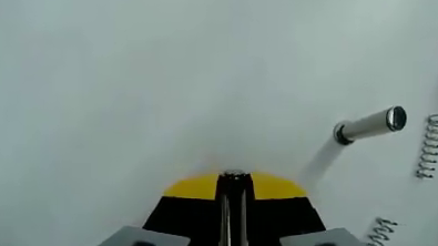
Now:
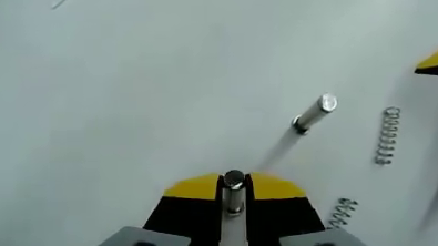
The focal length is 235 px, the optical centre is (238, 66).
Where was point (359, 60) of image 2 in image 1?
[403, 56]
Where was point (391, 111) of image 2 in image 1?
[436, 118]
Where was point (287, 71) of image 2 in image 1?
[328, 65]
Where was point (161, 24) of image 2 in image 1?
[168, 0]
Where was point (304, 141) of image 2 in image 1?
[347, 155]
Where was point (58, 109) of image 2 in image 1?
[41, 105]
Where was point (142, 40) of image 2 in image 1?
[144, 19]
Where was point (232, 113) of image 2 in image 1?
[261, 118]
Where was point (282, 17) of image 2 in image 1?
out of view
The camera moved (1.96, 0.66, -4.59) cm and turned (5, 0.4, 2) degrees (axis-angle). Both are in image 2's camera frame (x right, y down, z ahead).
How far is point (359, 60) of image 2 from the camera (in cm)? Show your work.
Match in image 1: (403, 56)
Lens distortion: too large to triangulate
Depth by eye ≈ 21.3 cm
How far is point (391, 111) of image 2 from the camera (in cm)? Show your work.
Match in image 1: (436, 118)
Lens distortion: too large to triangulate
Depth by eye ≈ 18.7 cm
